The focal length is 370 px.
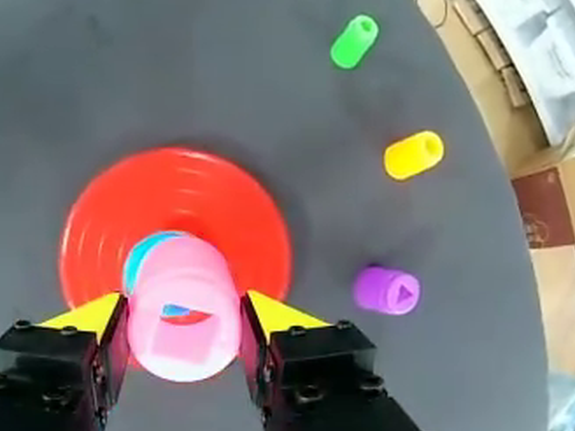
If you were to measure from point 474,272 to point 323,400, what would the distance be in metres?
0.322

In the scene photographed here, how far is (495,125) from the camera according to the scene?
1320 millimetres

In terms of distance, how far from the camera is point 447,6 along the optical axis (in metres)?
1.320

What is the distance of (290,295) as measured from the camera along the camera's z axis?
29.5 cm

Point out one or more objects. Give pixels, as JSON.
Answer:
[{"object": "pink cylinder", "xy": [183, 312]}]

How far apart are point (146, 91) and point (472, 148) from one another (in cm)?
32.2

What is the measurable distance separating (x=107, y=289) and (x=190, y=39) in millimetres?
220

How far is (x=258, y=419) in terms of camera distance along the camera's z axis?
28.3 cm

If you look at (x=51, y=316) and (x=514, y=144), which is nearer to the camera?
(x=51, y=316)

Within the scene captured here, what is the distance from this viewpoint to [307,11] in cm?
31.7

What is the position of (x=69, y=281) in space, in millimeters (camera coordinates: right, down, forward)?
(-158, 54, 239)

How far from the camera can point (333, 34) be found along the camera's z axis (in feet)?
1.053

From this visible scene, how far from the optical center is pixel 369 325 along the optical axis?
1.018ft

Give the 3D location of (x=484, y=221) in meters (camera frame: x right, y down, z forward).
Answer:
(0.207, 0.013, 0.347)

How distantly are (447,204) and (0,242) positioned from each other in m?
0.401

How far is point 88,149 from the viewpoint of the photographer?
0.261 metres

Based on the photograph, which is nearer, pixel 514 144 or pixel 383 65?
pixel 383 65

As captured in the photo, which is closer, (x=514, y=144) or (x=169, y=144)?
(x=169, y=144)
